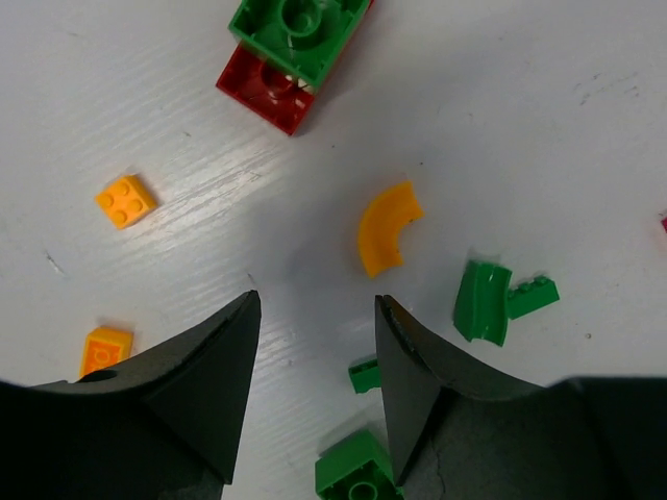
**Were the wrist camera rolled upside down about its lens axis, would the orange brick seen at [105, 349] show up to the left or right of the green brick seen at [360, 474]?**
right

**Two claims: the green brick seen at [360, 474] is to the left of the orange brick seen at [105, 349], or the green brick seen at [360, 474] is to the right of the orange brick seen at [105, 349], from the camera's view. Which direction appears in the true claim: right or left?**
right

